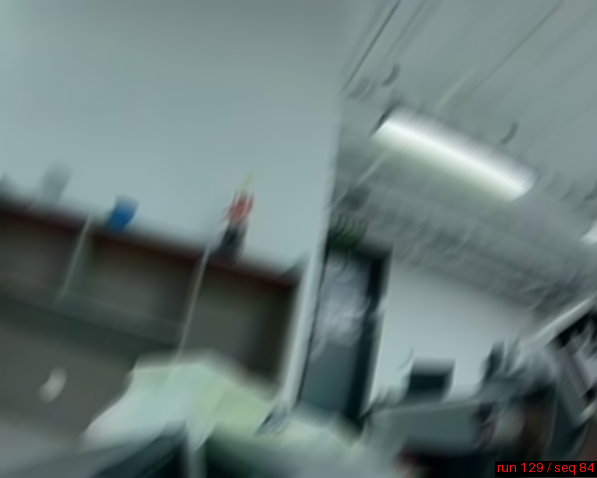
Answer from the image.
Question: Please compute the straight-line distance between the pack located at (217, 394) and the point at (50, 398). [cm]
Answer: Approximately 89.7 cm.

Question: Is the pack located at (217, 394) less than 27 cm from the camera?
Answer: Yep.

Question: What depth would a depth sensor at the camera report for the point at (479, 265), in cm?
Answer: Approximately 437.2 cm.

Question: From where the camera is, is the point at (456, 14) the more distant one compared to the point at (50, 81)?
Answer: Yep.

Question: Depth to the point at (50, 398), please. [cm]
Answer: Approximately 66.4 cm.

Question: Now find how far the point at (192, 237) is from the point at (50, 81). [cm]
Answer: Approximately 79.3 cm.

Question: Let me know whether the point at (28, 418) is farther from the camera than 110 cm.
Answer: Nope.

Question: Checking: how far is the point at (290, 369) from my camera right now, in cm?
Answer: Approximately 90.6 cm.

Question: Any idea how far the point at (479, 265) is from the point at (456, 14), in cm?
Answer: Approximately 334.5 cm.

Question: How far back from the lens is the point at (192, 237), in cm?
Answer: Approximately 94.3 cm.

